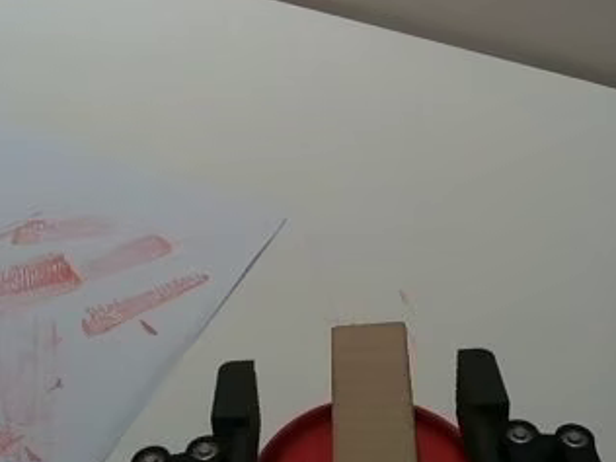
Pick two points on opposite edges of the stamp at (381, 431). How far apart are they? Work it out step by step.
True size ≈ 1.6 cm
Edge pixels: (331, 436), (415, 429)
Size in the image = √((415 - 331)² + (436 - 429)²) = 84 px
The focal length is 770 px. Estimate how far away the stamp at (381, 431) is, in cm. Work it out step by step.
Distance = focal length × true size / size in the image = 770 × 1.6 / 84 = 14.7 cm
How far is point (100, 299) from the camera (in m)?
0.251
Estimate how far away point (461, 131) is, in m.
0.326
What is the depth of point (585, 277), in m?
0.268
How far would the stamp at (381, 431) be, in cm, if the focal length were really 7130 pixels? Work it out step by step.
Distance = focal length × true size / size in the image = 7130 × 1.6 / 84 = 135.8 cm
